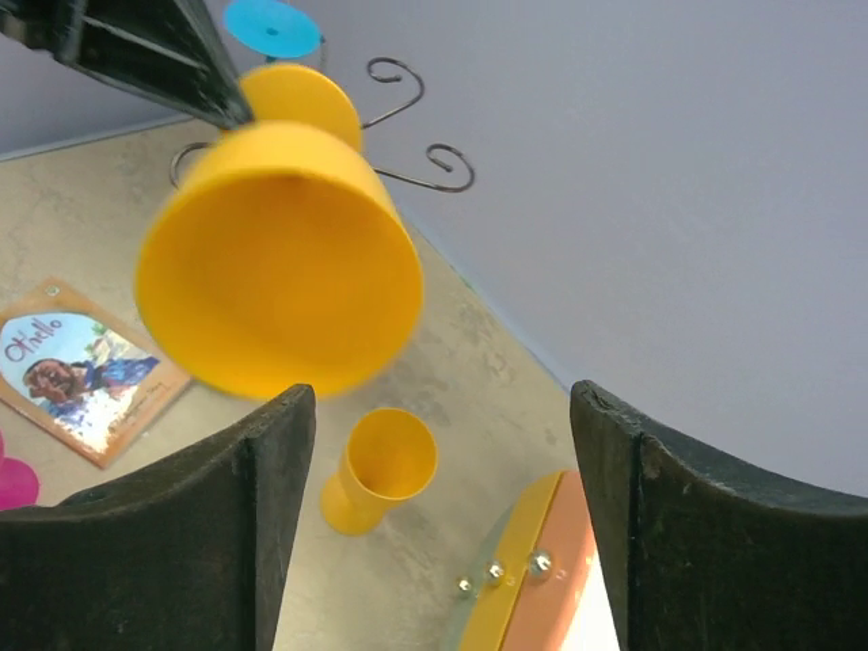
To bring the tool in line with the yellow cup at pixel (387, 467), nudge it left.
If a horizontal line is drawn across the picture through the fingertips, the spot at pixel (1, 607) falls below it.
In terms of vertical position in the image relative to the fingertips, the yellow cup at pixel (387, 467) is further down.
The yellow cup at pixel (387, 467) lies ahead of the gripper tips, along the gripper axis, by 149 millimetres.
